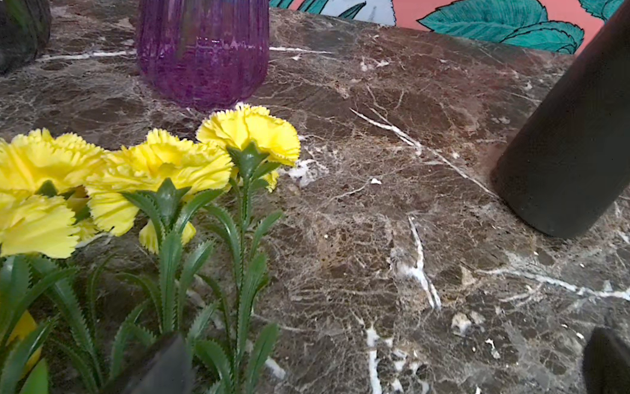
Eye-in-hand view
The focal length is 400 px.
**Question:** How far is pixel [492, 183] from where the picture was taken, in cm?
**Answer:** Around 37.5cm.

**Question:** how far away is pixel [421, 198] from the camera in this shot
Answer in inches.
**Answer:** I'd estimate 13.7in.

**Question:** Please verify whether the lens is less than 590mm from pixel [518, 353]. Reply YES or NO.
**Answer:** YES

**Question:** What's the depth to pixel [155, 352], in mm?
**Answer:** Roughly 99mm.

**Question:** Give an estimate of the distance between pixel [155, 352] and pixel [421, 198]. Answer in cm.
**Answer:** Best guess: 27.9cm.

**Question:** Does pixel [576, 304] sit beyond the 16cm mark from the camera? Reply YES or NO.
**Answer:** YES

